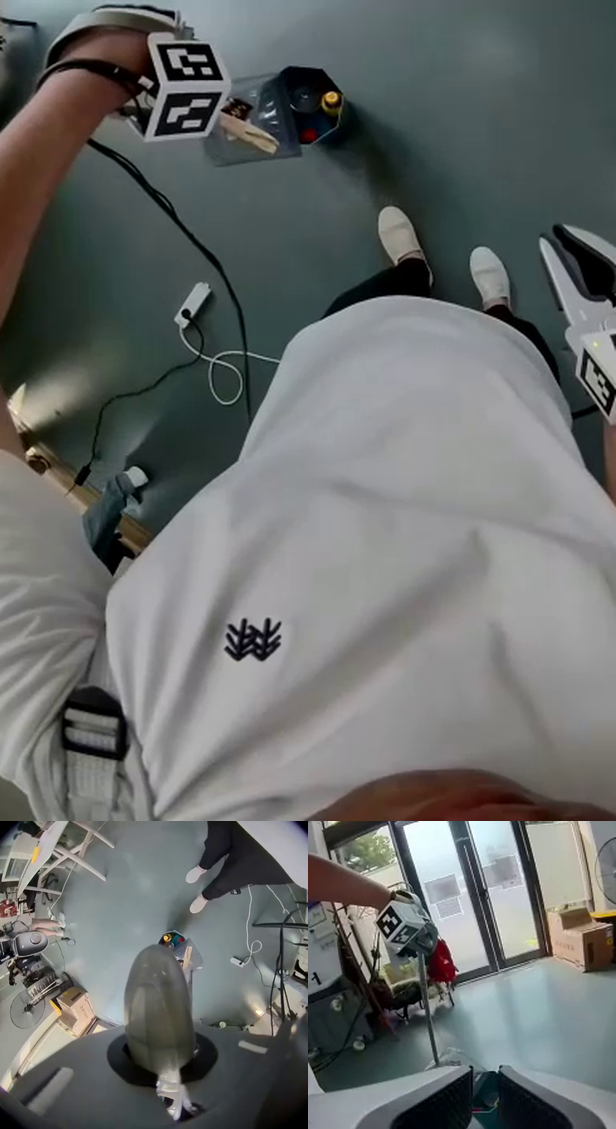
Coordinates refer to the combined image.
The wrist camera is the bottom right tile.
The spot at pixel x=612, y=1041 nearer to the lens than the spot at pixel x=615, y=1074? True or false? false
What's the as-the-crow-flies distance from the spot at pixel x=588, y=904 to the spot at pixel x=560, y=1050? 2.40 m
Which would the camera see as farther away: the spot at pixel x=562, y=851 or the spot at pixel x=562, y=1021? the spot at pixel x=562, y=851
